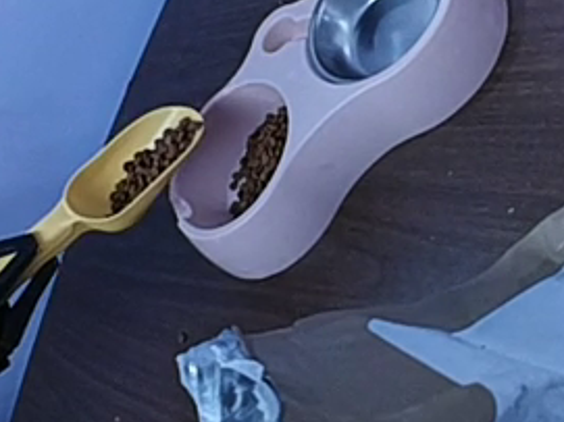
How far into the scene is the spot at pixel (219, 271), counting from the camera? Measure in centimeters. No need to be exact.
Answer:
Estimated at 57 centimeters.
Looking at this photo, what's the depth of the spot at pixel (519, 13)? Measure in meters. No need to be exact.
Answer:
Somewhere near 0.45 meters.
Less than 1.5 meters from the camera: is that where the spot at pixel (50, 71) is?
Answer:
Yes
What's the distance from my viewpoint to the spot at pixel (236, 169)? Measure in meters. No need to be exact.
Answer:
Close to 0.58 meters.
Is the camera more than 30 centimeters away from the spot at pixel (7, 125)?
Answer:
Yes
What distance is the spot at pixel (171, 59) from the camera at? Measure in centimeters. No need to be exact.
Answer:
Around 77 centimeters.
